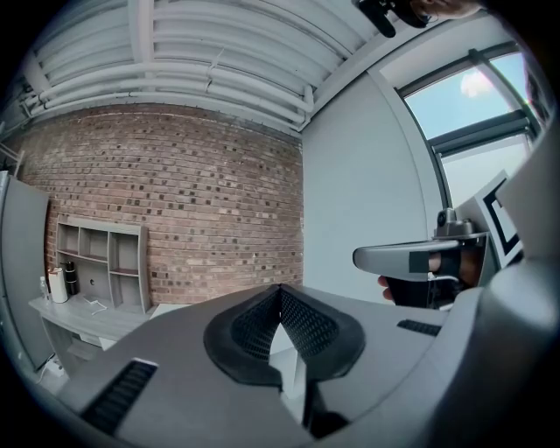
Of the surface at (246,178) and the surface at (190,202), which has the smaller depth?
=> The surface at (190,202).
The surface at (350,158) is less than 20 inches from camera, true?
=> No.
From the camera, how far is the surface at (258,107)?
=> 40.4 inches.
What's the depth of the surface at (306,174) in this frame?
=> 54.8 inches.
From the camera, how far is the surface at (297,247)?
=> 51.1 inches.
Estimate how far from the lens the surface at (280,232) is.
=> 48.3 inches.
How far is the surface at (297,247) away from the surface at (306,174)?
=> 31.2 inches.
